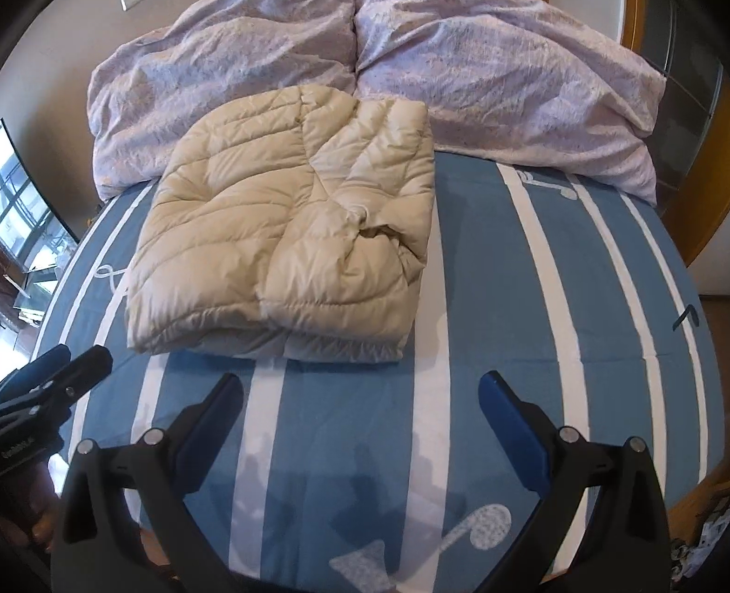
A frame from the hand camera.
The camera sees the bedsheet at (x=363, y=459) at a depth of 17.9cm.
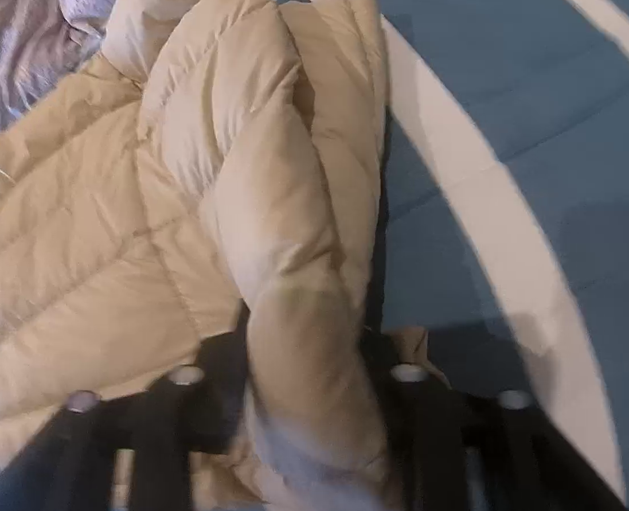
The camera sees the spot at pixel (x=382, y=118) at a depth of 12.7cm.
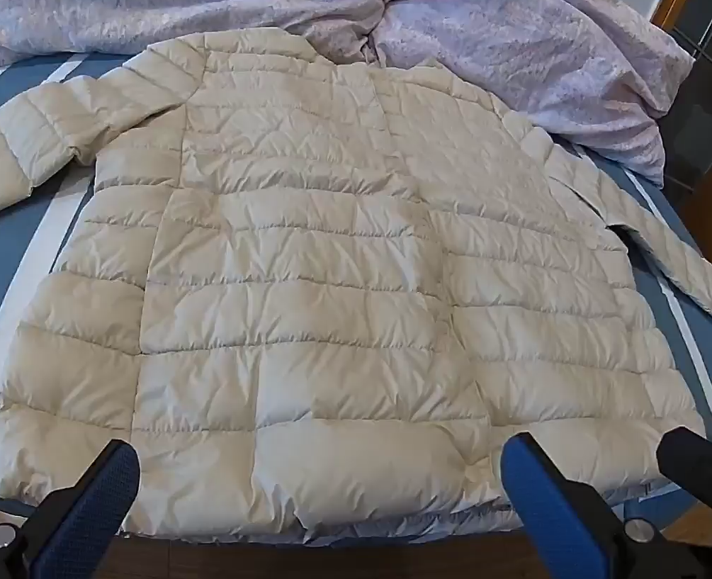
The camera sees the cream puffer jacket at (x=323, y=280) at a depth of 28.4cm.
